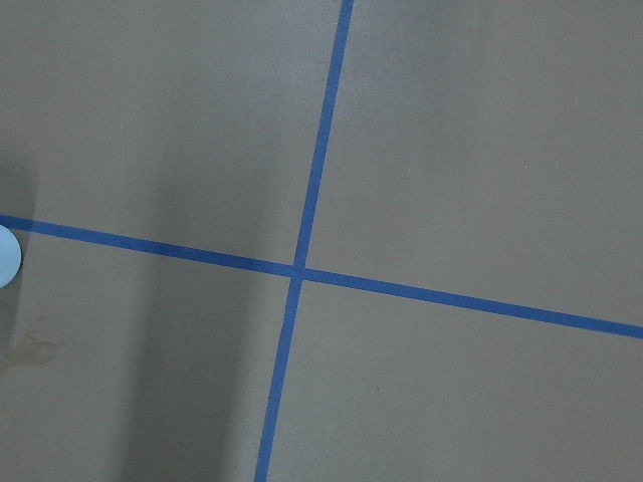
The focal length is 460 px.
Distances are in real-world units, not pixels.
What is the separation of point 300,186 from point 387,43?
14.6cm

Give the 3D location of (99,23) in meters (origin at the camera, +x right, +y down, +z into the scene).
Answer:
(-0.190, -0.185, 0.396)

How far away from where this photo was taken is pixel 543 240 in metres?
0.401

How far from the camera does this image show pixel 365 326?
0.392m

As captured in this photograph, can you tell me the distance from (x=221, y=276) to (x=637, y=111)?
39.1 cm

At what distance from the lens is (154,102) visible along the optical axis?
39.4cm

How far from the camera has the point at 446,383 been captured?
393 millimetres

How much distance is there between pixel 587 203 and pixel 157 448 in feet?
1.381

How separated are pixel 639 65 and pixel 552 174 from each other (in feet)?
0.419

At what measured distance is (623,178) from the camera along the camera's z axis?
40.5 centimetres

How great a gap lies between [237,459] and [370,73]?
34.5 centimetres

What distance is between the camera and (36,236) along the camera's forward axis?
38.7 cm

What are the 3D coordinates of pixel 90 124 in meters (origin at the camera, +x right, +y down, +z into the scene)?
(-0.195, -0.098, 0.392)

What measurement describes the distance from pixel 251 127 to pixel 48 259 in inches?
7.98

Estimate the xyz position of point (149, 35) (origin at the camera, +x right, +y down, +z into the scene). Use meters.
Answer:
(-0.148, -0.175, 0.397)

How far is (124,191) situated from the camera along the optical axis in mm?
390

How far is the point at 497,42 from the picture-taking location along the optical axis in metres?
0.406

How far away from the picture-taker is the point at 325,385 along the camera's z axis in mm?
389
